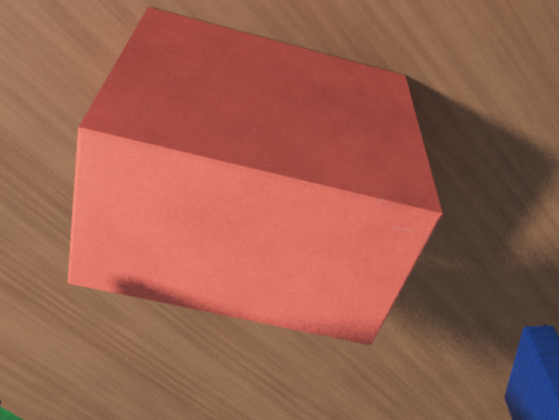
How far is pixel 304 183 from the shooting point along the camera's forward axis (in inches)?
5.48

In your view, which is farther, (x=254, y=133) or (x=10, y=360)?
(x=10, y=360)

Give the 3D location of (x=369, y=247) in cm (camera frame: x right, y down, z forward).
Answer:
(2.2, 0.9, 14.9)

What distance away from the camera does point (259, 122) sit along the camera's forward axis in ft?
0.505

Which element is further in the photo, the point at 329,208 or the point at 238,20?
the point at 238,20

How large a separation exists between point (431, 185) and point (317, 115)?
0.116 feet

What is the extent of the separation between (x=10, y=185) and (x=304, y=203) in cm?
14.1

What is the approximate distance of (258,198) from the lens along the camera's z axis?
0.142 m

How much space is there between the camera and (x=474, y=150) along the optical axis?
0.712 feet

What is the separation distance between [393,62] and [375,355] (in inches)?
5.66

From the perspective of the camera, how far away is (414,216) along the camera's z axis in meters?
0.143

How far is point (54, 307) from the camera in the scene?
0.901 ft

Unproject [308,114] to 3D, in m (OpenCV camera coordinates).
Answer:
(0.008, -0.025, 0.163)

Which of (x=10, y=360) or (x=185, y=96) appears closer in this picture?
(x=185, y=96)

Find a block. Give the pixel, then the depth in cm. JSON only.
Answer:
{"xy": [251, 181], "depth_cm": 13.9}

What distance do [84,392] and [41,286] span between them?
0.074 meters

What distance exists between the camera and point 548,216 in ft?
0.766

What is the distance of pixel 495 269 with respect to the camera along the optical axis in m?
0.251
